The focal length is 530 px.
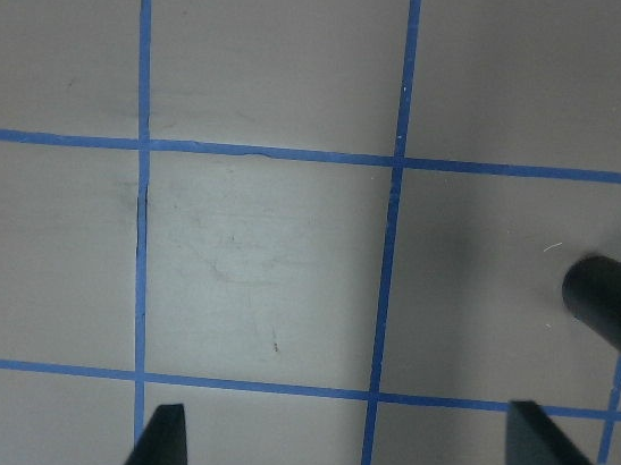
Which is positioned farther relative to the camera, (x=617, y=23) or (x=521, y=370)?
(x=521, y=370)

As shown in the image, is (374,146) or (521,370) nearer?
(374,146)

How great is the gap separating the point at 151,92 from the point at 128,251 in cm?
15.5

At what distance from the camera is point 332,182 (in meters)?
0.497

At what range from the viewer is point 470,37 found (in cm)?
46.8

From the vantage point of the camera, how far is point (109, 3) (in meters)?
0.470

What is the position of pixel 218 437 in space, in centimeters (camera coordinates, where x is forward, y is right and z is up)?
(55.3, -9.6, -21.5)

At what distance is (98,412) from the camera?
551 mm

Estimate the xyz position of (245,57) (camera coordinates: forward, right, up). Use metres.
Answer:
(0.476, -0.059, 0.160)

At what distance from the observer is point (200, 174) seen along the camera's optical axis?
499 mm

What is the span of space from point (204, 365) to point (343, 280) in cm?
16.7

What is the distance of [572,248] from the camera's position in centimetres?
50.5

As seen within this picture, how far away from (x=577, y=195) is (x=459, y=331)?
0.171m

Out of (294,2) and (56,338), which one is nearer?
(294,2)

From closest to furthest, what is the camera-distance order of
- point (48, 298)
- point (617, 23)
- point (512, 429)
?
point (512, 429), point (617, 23), point (48, 298)

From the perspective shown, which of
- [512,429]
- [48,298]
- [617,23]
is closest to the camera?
[512,429]

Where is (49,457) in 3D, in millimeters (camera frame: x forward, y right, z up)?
(563, -281, -242)

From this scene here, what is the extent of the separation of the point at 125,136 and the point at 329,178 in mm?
197

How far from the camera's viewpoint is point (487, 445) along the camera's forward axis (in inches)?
21.53

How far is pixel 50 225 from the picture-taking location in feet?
1.680

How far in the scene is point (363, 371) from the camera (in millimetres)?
534

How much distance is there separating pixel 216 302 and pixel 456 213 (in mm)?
250

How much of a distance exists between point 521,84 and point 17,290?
0.526m
